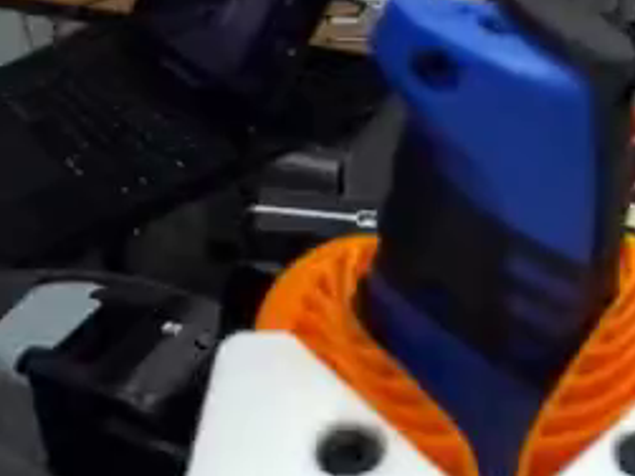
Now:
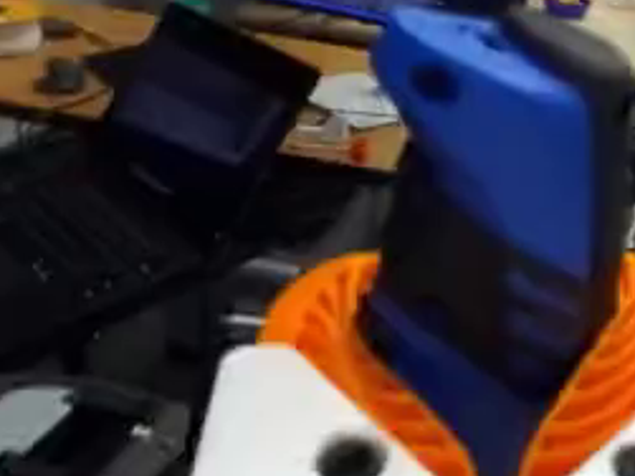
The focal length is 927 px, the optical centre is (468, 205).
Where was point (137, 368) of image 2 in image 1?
[182, 265]
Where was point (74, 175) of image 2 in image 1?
[105, 71]
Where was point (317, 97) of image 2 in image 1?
out of view
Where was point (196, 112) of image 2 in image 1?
[226, 2]
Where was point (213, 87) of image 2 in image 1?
out of view
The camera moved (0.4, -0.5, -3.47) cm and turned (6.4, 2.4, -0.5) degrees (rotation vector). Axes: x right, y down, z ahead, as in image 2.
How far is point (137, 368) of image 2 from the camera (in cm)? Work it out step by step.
Same point in image 1: (182, 265)
Lens distortion: small
Without the rotation = (182, 265) rotated by (-6.4, -2.4, 0.5) degrees = (134, 369)
Disparity in x = 134 − 137 = -3 px, too small to triangulate
Estimated depth ≈ 191.4 cm
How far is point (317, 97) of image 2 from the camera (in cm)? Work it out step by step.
Same point in image 1: out of view, so can't triangulate
Estimated depth ≈ 179.5 cm
